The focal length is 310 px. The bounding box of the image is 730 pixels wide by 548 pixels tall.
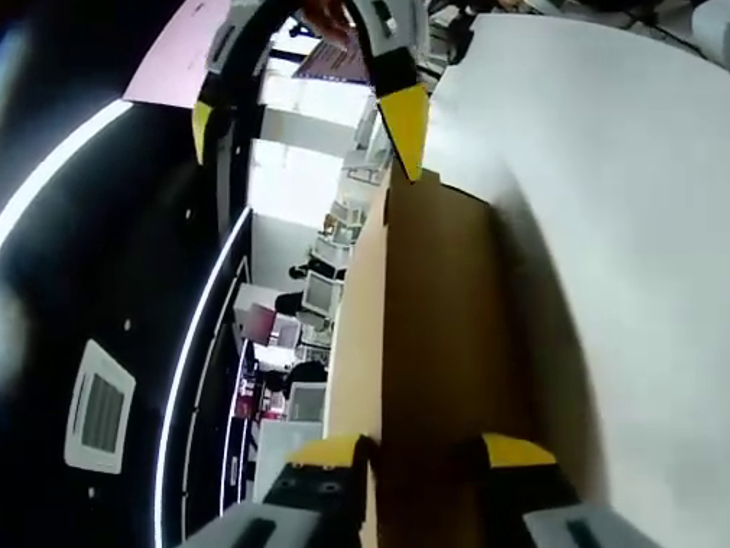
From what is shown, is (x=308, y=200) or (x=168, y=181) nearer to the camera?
(x=168, y=181)

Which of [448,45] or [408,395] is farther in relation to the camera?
[448,45]

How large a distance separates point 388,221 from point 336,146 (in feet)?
15.713

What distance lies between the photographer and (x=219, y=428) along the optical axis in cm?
450.2

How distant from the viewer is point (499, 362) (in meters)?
0.149

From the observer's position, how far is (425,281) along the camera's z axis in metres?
0.161

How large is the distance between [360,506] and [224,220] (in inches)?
195.13

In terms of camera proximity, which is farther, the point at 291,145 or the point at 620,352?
the point at 291,145

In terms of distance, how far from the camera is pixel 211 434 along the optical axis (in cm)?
425.7

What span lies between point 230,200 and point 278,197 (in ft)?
3.068

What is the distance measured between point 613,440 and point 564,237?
0.121 m

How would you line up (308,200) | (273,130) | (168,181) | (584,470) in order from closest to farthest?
(584,470) < (168,181) < (273,130) < (308,200)

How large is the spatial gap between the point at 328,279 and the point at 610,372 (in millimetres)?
3137

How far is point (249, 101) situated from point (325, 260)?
2812mm

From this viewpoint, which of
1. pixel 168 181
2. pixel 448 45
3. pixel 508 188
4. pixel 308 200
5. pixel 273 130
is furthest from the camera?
pixel 308 200

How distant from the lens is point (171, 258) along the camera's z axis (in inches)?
123.73

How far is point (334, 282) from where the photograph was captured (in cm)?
322.1

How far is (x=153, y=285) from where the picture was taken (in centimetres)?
283.3

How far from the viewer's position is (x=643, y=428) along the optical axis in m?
0.072

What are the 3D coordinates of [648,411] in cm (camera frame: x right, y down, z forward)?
(11.4, 5.4, 7.3)

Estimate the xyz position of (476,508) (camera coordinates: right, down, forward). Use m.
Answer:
(0.040, 0.092, 0.088)

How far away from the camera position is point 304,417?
2.300m

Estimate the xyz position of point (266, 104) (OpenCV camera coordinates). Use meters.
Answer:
(-1.633, -2.651, 4.088)
